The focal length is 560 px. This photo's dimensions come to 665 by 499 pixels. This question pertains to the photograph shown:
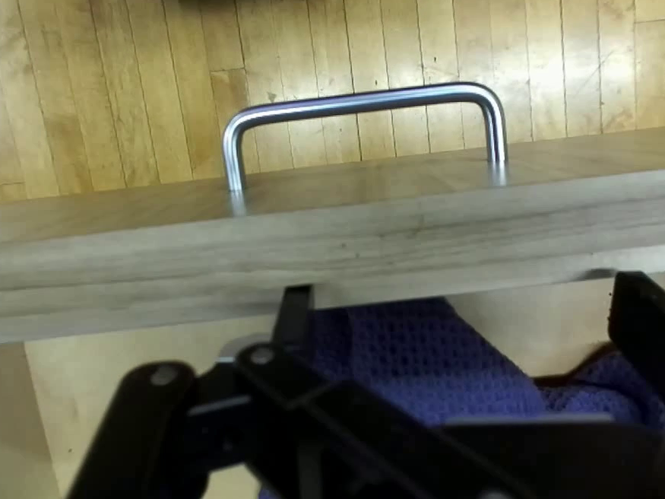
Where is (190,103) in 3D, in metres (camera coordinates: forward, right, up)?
(0.955, -0.241, 0.248)

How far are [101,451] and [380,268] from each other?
80 mm

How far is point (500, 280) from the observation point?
0.481 feet

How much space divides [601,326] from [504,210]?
0.550ft

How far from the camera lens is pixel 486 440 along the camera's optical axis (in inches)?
3.63

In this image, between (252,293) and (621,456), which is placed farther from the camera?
(252,293)

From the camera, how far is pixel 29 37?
0.941 metres

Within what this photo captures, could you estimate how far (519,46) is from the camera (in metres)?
0.906

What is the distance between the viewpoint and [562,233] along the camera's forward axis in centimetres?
14.4

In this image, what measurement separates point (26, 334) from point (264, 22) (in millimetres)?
863

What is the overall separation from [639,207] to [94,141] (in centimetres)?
98.1

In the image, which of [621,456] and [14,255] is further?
[14,255]

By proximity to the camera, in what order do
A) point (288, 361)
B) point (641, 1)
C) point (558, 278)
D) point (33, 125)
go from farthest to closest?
1. point (33, 125)
2. point (641, 1)
3. point (558, 278)
4. point (288, 361)

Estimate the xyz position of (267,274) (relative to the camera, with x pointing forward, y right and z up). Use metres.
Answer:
(0.149, -0.017, -0.007)

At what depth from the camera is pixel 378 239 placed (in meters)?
0.146

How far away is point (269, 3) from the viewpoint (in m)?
0.914

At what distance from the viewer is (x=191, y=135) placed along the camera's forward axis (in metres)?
0.967

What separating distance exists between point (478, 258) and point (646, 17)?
960mm

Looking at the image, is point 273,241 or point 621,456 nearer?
point 621,456

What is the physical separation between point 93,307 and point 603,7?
3.219 feet

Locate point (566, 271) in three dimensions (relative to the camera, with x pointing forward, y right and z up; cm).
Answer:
(14.5, 6.2, -0.6)

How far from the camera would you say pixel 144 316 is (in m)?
0.153

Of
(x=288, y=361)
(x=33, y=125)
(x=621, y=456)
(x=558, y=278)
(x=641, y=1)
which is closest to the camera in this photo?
(x=621, y=456)
